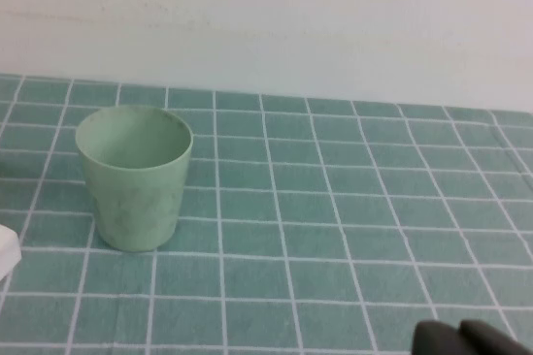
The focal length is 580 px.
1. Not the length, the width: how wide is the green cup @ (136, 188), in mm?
67 millimeters
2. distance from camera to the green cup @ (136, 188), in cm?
37.8 centimeters
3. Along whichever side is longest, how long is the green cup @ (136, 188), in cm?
10.7 centimeters
